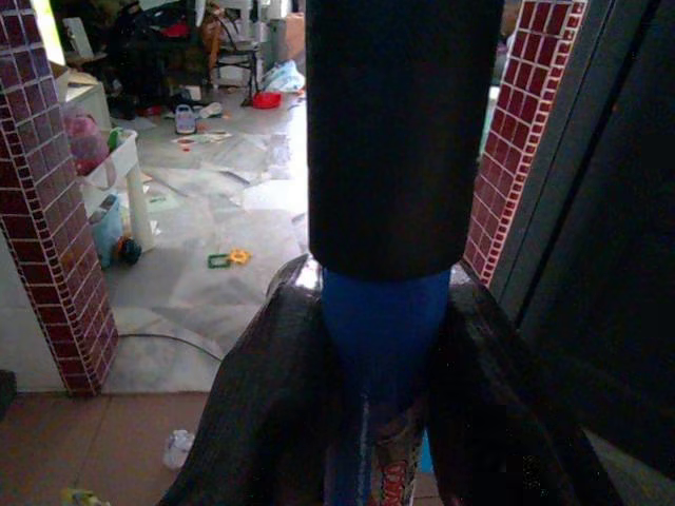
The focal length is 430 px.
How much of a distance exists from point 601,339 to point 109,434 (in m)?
1.054

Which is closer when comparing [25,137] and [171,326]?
[25,137]

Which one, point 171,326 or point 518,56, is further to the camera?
point 171,326

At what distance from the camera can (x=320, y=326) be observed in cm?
6.6

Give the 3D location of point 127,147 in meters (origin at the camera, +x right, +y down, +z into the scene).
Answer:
(-0.597, -0.289, 1.199)

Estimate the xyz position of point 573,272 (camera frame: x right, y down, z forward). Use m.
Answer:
(0.492, 0.048, 0.901)

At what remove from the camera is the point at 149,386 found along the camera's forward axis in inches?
39.01

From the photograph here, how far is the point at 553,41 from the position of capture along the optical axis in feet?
2.459

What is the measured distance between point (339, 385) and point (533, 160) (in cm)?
85.8

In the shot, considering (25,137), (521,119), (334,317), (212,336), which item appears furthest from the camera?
(212,336)

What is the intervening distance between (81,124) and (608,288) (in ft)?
3.987

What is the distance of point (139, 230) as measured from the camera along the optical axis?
1366 millimetres

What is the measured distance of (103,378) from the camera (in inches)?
38.51

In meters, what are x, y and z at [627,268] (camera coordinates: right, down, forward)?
(0.560, 0.036, 0.834)

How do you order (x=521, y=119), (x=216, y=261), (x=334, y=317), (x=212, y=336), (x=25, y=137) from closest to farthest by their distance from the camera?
(x=334, y=317) → (x=25, y=137) → (x=521, y=119) → (x=212, y=336) → (x=216, y=261)

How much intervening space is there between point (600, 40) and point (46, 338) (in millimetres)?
1168

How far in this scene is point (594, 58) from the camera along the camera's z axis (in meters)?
0.727

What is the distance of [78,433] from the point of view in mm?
886

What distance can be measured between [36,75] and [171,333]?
26.06 inches

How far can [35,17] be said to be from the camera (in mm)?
729

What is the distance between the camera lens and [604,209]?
0.825 metres

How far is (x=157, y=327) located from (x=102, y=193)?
372 mm
